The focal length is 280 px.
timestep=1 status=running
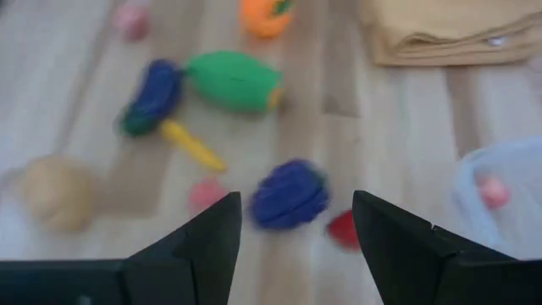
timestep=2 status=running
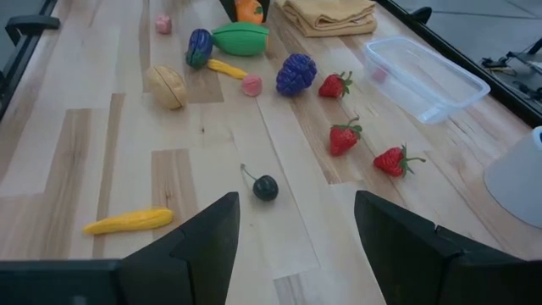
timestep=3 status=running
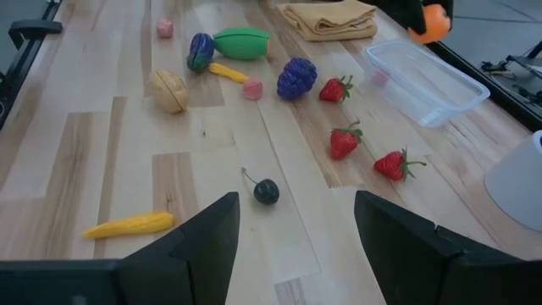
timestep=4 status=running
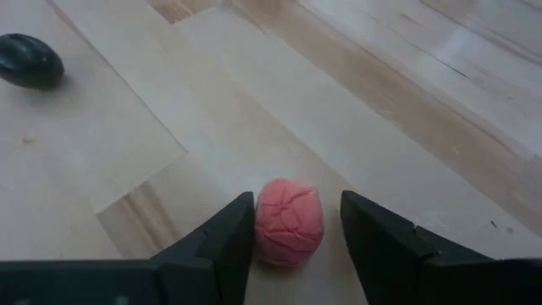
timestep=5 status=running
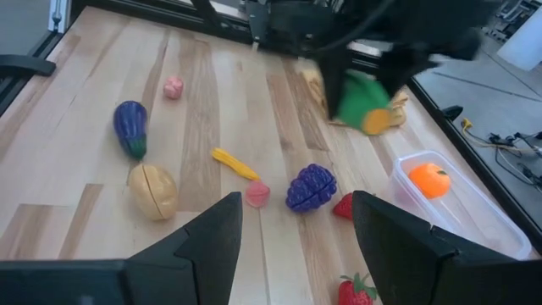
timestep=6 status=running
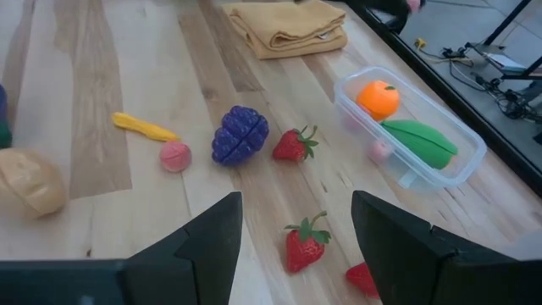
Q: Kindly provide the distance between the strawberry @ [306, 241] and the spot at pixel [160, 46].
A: 32.1 centimetres
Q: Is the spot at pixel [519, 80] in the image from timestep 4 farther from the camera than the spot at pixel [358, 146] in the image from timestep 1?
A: no
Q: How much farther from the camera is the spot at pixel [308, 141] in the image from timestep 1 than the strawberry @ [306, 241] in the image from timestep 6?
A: 3.4 centimetres
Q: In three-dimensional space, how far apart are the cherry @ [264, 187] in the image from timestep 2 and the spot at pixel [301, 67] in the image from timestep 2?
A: 19.3 centimetres
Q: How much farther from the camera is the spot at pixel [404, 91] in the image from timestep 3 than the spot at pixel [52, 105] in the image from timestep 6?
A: 12.7 centimetres
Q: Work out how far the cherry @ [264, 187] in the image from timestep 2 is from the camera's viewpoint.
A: 26.0 centimetres
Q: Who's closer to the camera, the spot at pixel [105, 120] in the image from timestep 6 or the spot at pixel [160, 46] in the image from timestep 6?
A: the spot at pixel [105, 120] in the image from timestep 6
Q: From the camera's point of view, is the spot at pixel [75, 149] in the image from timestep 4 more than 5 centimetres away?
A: yes
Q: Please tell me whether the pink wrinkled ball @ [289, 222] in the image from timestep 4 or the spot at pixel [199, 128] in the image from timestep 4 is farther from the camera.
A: the spot at pixel [199, 128] in the image from timestep 4
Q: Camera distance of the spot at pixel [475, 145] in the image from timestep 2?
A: 39.3 centimetres
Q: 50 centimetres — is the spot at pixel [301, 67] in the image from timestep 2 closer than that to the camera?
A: yes
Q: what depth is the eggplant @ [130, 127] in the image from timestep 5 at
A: 30.2 centimetres
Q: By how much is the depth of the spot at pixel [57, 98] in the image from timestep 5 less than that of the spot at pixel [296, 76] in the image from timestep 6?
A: 8.0 centimetres
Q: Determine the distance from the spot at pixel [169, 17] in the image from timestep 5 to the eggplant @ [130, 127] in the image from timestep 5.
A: 32.4 centimetres
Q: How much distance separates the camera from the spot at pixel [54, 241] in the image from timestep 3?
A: 21.6 centimetres
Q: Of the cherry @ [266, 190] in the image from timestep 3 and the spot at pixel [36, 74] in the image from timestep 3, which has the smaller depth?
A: the cherry @ [266, 190] in the image from timestep 3
